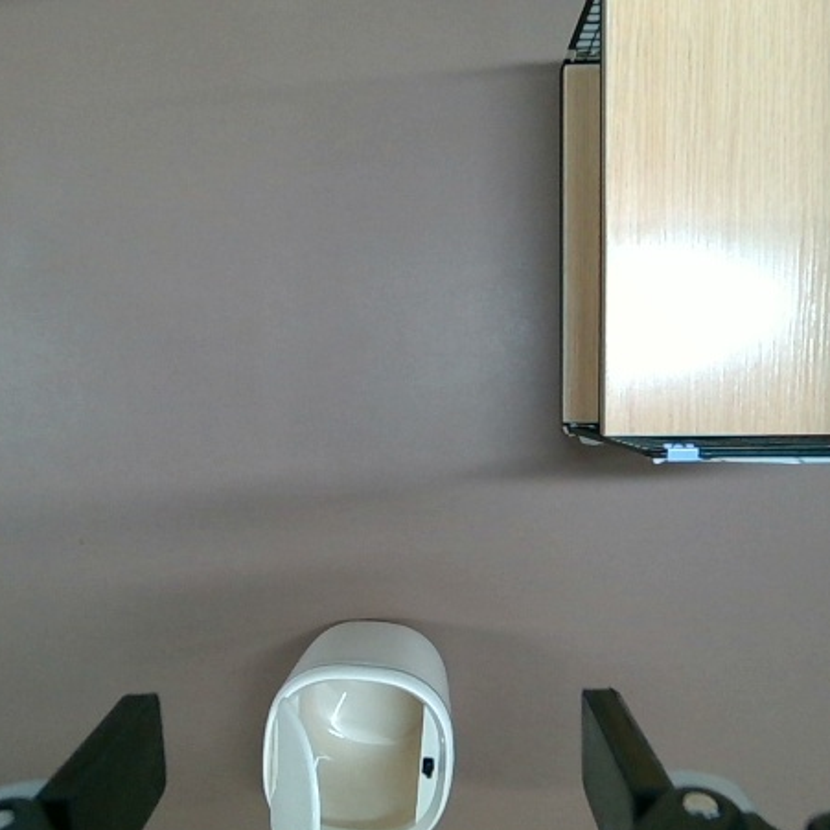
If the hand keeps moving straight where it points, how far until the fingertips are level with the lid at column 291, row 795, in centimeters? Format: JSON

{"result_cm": 30.1}

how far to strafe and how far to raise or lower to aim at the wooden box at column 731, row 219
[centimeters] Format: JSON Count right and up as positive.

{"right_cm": 20.1, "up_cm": 15.5}

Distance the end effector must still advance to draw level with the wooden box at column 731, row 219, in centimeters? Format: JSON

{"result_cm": 31.1}

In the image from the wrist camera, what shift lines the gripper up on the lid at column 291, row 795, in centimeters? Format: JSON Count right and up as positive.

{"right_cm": -8.3, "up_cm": -22.9}

